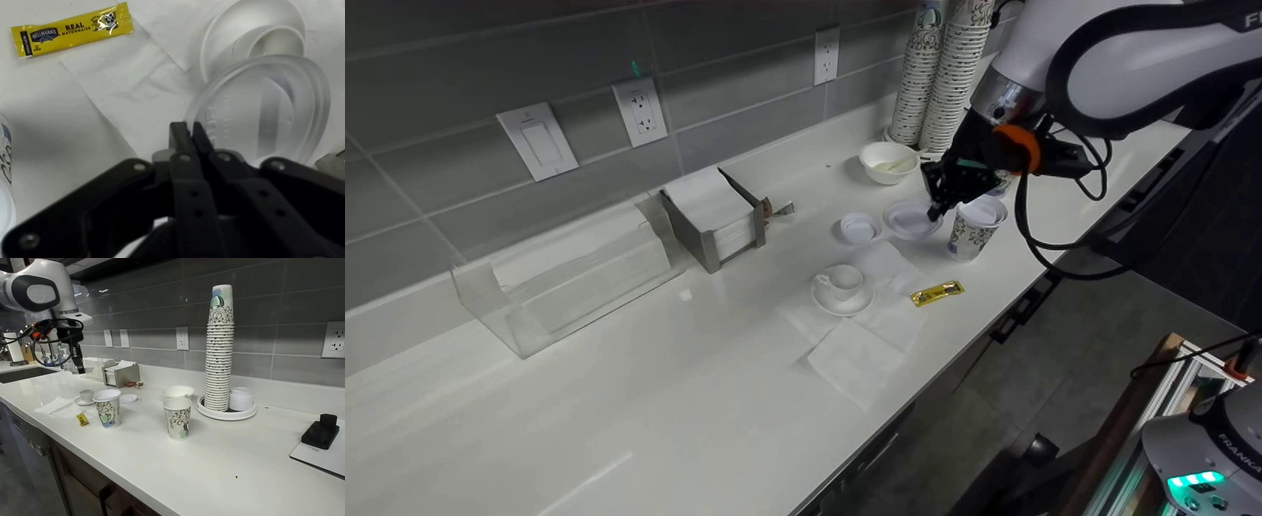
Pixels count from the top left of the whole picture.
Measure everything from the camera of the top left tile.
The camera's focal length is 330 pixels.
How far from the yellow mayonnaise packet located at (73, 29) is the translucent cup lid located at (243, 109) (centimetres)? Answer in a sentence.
The segment joining the translucent cup lid located at (243, 109) and the yellow mayonnaise packet located at (73, 29) has a length of 17.8 cm.
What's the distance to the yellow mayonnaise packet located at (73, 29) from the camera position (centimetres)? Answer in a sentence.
The z-distance from the camera to the yellow mayonnaise packet located at (73, 29) is 30.3 cm.
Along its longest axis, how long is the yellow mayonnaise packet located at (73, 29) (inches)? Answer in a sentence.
The physical length of the yellow mayonnaise packet located at (73, 29) comes to roughly 4.4 in.
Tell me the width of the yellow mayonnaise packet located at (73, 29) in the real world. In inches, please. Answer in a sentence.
A gripper closing on the yellow mayonnaise packet located at (73, 29) needs an opening of about 1.0 in.
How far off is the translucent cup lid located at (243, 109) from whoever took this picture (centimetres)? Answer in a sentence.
The distance from the camera to the translucent cup lid located at (243, 109) is 19.1 cm.
